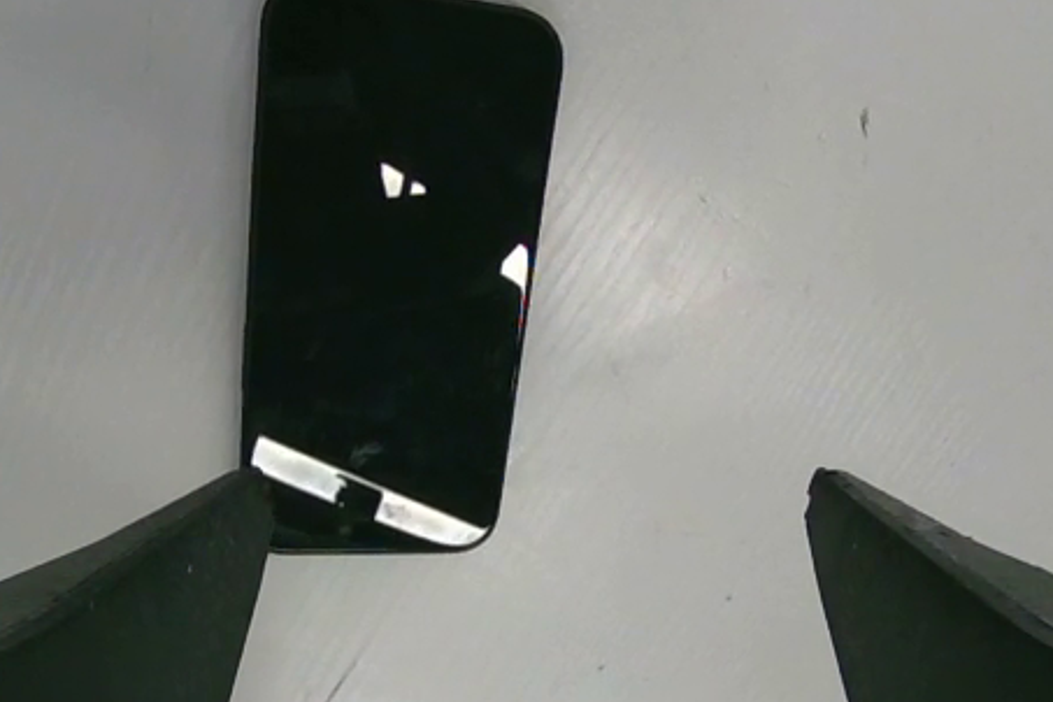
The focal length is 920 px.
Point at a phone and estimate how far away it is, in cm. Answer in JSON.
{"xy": [398, 359], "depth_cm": 23.6}
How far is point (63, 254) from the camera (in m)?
0.21
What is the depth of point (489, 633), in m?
0.28
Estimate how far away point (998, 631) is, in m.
0.09
